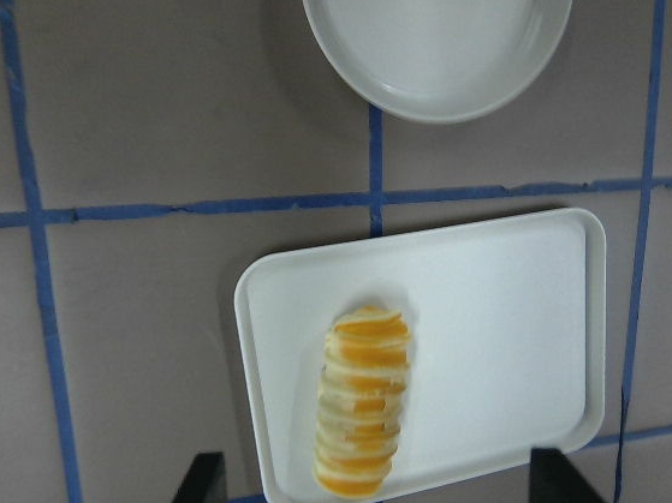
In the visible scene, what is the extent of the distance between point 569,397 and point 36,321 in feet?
1.43

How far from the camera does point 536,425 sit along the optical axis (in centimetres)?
49.1

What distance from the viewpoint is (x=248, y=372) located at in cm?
41.2

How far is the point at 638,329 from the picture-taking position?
1.627ft

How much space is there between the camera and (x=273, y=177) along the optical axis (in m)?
0.40

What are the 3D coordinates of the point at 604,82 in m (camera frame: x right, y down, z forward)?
(0.211, -0.133, 0.443)

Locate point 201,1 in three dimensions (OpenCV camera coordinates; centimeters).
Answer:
(-8.8, -16.4, 37.0)

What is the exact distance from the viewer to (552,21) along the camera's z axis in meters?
0.41

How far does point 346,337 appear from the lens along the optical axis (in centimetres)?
40.1

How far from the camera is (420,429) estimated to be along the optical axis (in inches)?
18.32

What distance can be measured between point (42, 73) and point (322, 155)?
18.9cm

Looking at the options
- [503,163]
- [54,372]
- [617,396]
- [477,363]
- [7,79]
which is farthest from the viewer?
[617,396]

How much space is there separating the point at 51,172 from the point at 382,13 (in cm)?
24.8

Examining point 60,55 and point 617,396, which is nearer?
point 60,55

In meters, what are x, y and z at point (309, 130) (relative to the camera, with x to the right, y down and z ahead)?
(-0.019, -0.086, 0.400)

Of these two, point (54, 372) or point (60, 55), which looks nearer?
point (60, 55)

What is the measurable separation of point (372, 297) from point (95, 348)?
8.09 inches

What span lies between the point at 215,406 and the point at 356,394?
0.11 m

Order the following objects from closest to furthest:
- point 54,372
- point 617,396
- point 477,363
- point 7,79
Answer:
point 7,79, point 54,372, point 477,363, point 617,396

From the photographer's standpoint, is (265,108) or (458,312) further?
(458,312)

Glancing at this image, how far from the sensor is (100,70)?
0.36 meters

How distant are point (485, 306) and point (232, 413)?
219 millimetres

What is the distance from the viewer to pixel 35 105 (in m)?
0.36
